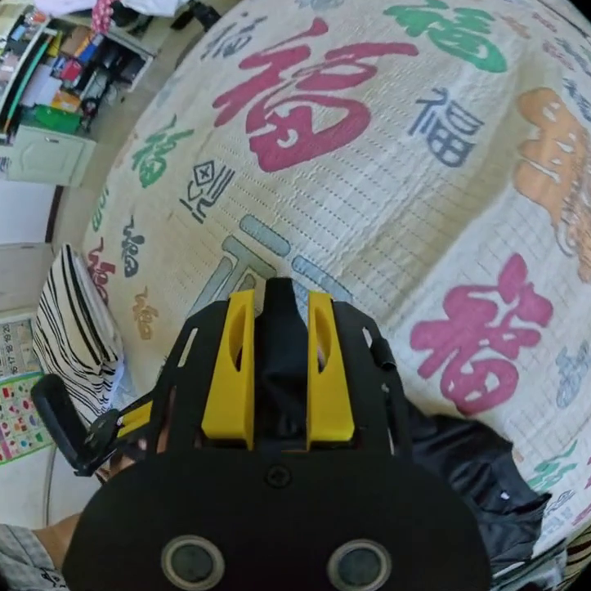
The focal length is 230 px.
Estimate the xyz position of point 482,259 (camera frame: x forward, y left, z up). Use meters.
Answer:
(0.110, -0.111, 0.021)

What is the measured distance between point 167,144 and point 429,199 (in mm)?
249

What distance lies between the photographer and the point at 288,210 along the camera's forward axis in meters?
0.150

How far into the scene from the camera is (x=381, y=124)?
122mm

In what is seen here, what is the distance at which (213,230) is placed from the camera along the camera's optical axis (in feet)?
0.571

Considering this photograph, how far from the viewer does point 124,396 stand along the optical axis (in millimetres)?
274

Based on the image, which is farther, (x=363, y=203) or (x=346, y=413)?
(x=363, y=203)

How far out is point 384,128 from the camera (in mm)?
122

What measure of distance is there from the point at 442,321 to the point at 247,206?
0.503 feet

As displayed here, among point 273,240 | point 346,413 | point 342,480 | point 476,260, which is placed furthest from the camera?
point 273,240

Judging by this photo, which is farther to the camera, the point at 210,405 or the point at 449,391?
the point at 449,391

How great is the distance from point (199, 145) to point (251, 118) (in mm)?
56

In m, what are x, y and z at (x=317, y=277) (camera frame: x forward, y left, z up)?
(0.148, -0.014, 0.012)

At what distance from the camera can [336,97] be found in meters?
0.130

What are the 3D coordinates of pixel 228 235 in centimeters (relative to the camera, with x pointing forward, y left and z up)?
(16.9, 5.1, 4.6)

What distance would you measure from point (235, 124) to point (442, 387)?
254 millimetres

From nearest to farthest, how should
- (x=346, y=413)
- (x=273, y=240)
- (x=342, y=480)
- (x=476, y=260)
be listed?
(x=342, y=480)
(x=346, y=413)
(x=476, y=260)
(x=273, y=240)

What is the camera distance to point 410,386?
134 mm

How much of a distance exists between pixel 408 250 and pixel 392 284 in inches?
0.88

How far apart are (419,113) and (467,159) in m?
0.043

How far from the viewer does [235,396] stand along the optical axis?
0.066 meters

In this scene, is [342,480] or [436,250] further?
[436,250]

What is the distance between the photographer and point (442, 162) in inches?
4.42
